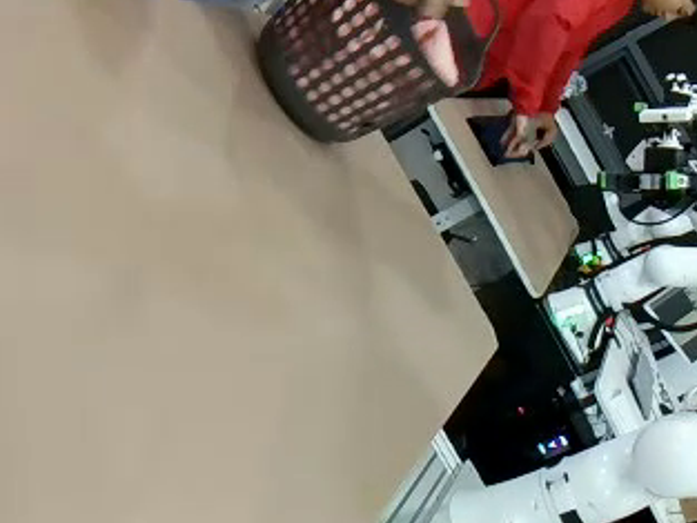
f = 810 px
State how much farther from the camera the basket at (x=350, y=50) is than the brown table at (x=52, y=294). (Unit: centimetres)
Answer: 40.8 cm
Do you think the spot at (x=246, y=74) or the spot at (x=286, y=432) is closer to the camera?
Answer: the spot at (x=286, y=432)
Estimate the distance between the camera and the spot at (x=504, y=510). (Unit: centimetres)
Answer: 107.9 cm
